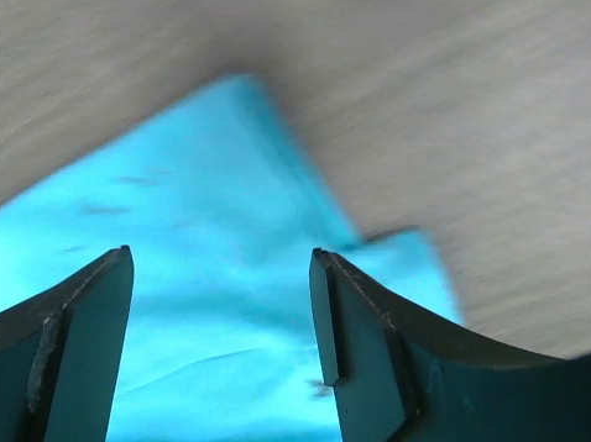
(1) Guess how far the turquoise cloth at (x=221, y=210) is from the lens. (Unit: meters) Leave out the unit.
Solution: 0.210
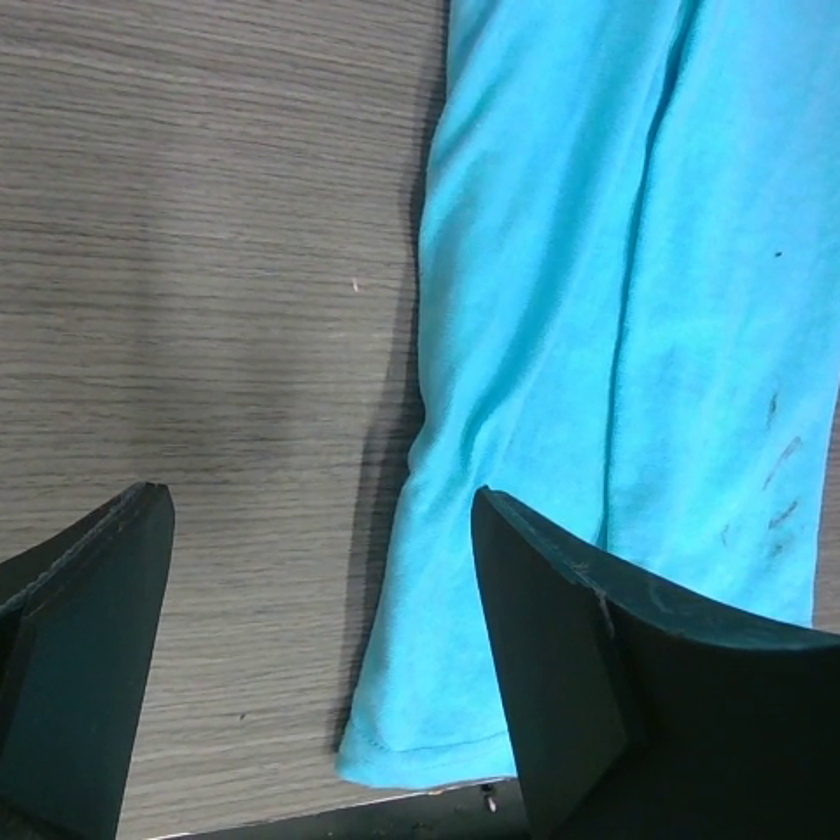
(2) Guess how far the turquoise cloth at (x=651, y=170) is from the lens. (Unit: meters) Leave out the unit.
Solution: 0.220
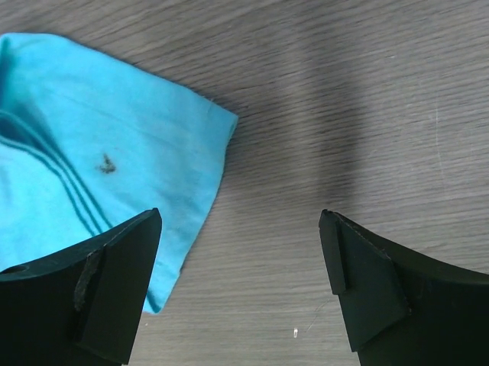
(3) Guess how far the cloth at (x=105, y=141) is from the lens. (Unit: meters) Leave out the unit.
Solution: 0.169
